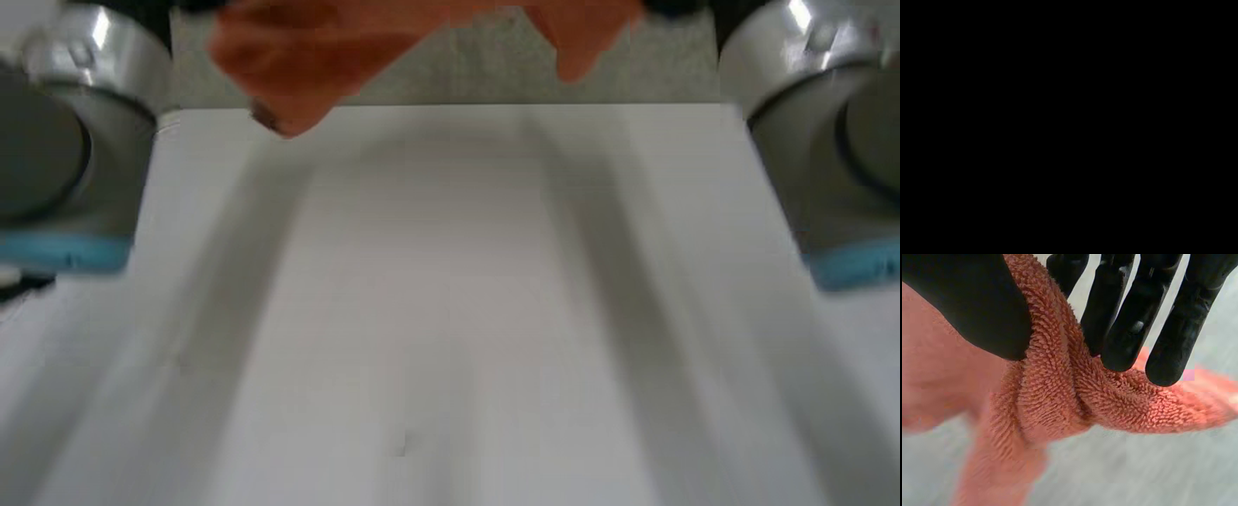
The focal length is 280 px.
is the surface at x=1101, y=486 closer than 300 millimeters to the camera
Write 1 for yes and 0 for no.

0

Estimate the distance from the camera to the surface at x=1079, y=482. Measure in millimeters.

565 millimeters

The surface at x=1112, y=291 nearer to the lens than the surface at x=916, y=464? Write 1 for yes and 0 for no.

1

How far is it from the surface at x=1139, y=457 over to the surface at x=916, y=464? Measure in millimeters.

486 millimeters

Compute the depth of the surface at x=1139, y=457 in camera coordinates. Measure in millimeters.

562 millimeters

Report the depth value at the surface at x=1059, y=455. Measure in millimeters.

589 millimeters

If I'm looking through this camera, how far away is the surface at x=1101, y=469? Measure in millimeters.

566 millimeters

